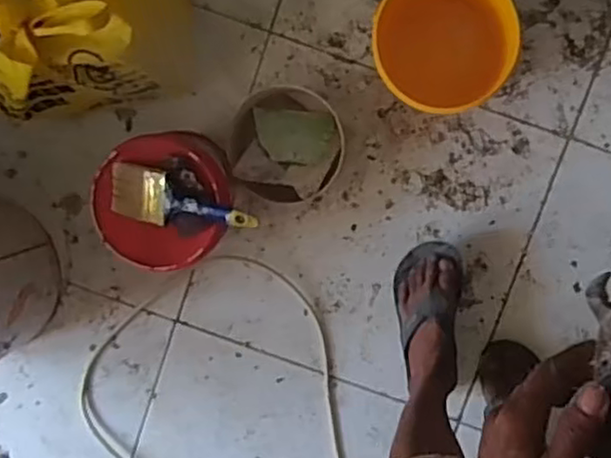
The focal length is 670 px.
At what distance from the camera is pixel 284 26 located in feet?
3.386

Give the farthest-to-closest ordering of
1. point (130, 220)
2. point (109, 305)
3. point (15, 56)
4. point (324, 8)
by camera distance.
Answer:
point (109, 305) → point (324, 8) → point (130, 220) → point (15, 56)

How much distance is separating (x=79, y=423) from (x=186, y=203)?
1.608 feet

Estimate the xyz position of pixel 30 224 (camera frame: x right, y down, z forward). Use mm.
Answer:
(-438, -9, 1142)

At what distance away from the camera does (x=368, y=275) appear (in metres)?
1.087

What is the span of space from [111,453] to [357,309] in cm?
47.8

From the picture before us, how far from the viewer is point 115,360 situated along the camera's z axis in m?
1.169

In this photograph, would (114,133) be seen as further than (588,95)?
Yes

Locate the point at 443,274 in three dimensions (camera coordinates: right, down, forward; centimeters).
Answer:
(20.4, 6.7, 98.1)

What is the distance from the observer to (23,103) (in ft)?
3.061

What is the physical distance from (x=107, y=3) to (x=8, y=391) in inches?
28.94

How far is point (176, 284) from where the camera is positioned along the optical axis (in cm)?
113.2

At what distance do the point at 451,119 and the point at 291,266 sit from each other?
13.59 inches

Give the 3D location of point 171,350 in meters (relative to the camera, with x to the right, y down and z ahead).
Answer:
(-0.219, 0.201, 1.158)

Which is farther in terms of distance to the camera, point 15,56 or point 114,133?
point 114,133

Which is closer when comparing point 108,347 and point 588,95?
point 588,95

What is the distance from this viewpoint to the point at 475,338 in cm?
106.6

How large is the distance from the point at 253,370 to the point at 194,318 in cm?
12.9

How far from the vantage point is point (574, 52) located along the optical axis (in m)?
0.975

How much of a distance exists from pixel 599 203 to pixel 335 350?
1.585 feet

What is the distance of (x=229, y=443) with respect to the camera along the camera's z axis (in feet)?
3.828

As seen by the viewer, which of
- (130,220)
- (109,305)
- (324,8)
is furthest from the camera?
(109,305)

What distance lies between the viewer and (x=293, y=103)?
40.44 inches
